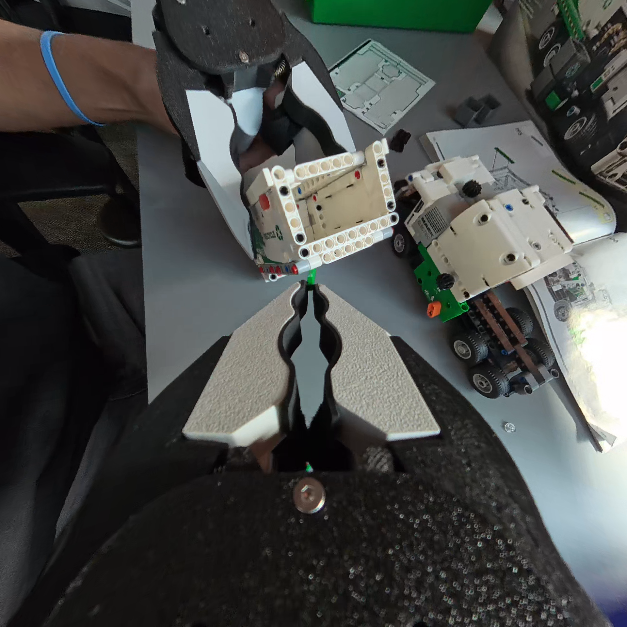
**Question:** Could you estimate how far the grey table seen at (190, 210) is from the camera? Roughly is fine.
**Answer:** 0.26 meters.

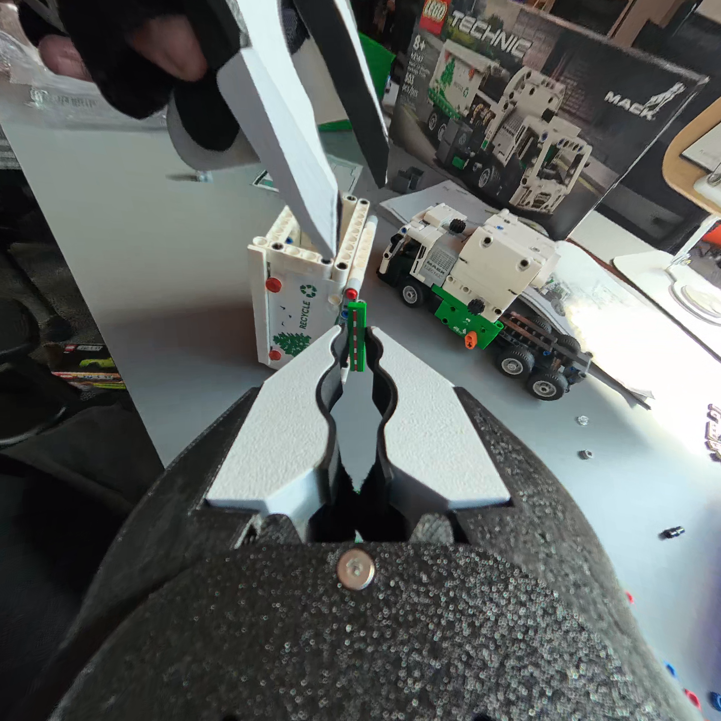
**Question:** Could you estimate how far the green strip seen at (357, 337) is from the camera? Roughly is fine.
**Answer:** 0.15 meters.

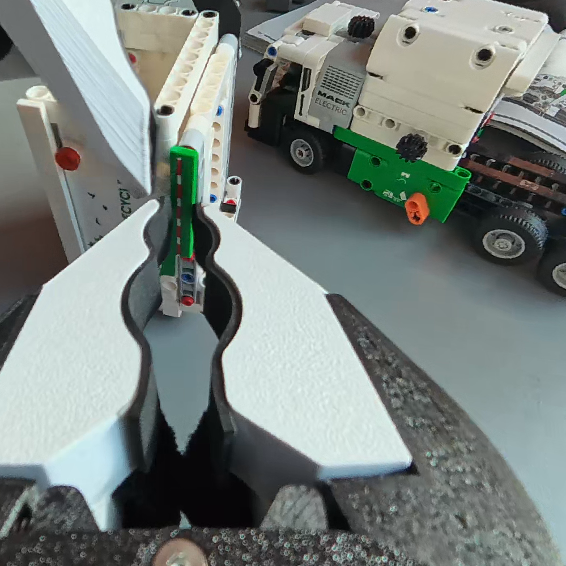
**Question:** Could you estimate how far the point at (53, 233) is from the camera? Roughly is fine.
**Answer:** 0.23 meters.

